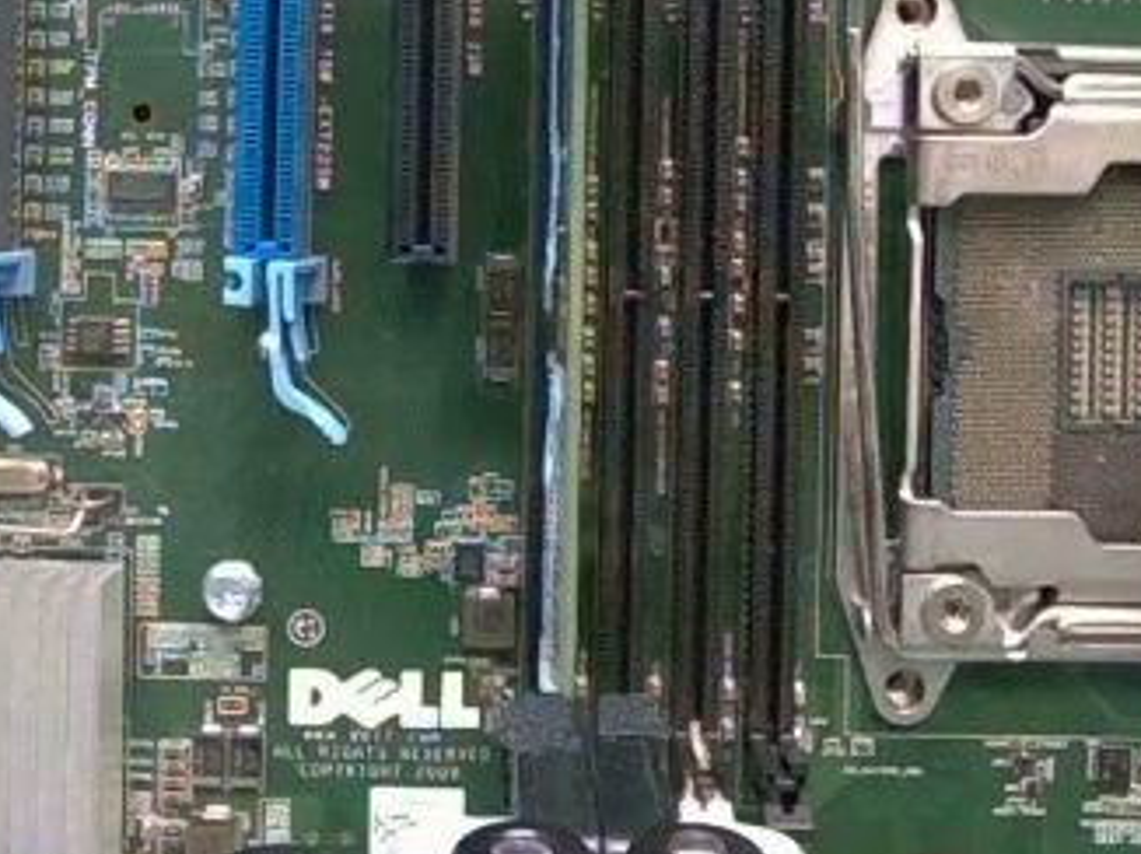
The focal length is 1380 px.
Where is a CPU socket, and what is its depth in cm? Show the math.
Pixel: (1125, 376)
Endpoints: (1123, 50), (1123, 659)
Apparent size = 659 - 50 = 609 px
Physical size ~ 8.3 cm
Distance = focal length * physical size / apparent size = 1380 * 8.3 / 609 = 18.8 cm
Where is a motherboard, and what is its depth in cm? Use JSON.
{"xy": [369, 68], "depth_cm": 19.2}
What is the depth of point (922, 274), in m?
0.188
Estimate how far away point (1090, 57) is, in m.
0.187
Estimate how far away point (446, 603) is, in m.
0.191
